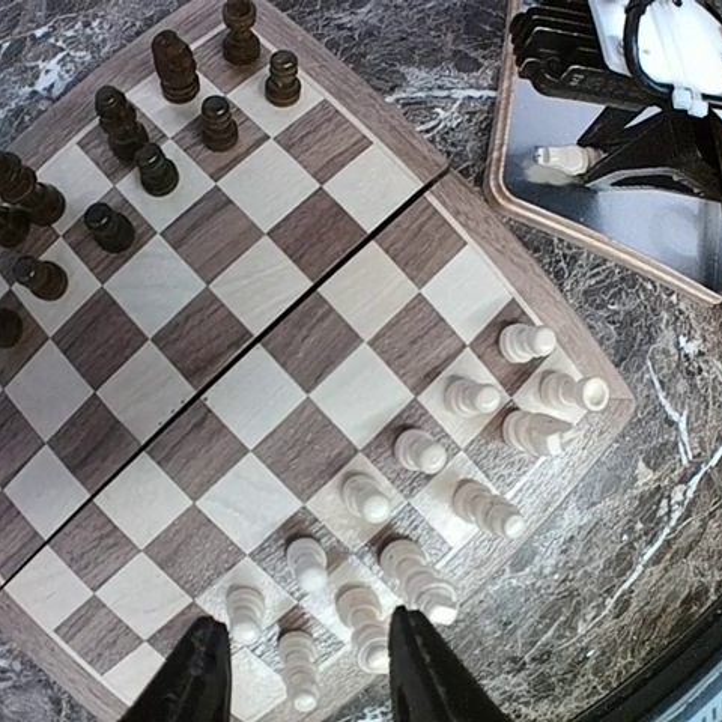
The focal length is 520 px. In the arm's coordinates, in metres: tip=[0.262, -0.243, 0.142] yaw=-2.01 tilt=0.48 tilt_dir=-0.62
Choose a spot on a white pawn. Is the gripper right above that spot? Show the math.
White pawn: pixel (524, 342)
Going straight down, the gripper lands at: (284, 515)
Error right in the picture ~ 0.095 m
Error up in the picture ~ 0.067 m
Picture right, in the arm's axes = (cos(yaw), sin(yaw)) = (cos(-2.01), sin(-2.01)) = (-0.425, -0.905)
Picture up, in the arm's axes = (-sin(yaw), cos(yaw)) = (0.905, -0.425)
Move = error right * picture right + error up * picture up = 0.095 * (-0.425, -0.905) + 0.067 * (0.905, -0.425) = (0.020, -0.114) m
New position = tip + move = (0.262, -0.243) + (0.020, -0.114) = (0.282, -0.357) m
Distance to move = sqrt(0.020**2 + (-0.114)**2) = 0.116 m
Lined up (within 0.02 m)? 0.116 >= 0.02, so no
